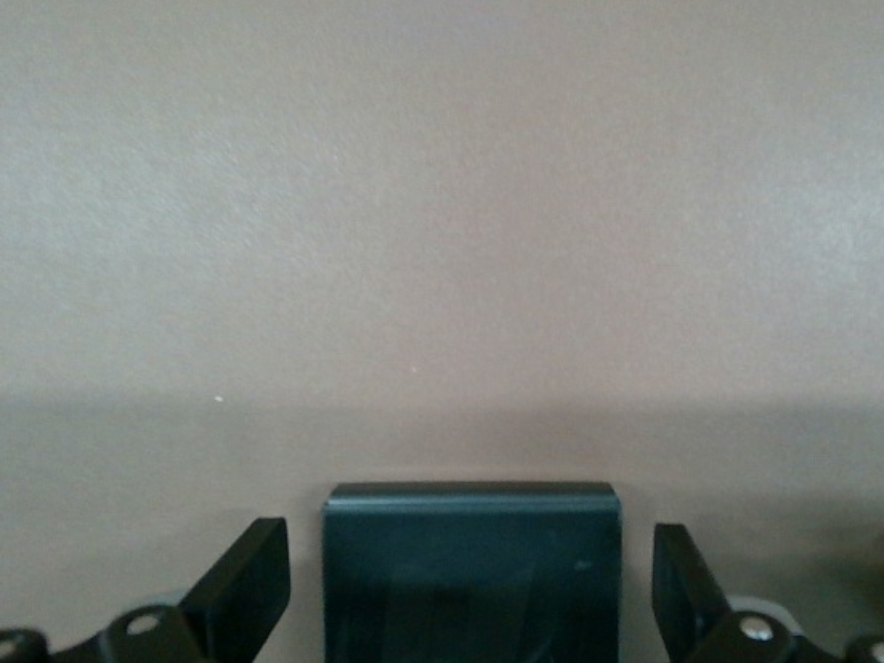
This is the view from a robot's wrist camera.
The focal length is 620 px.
alignment offset from the tool axis to the black phone seen at (470, 583):
0.1 centimetres to the left, then 0.4 centimetres down.
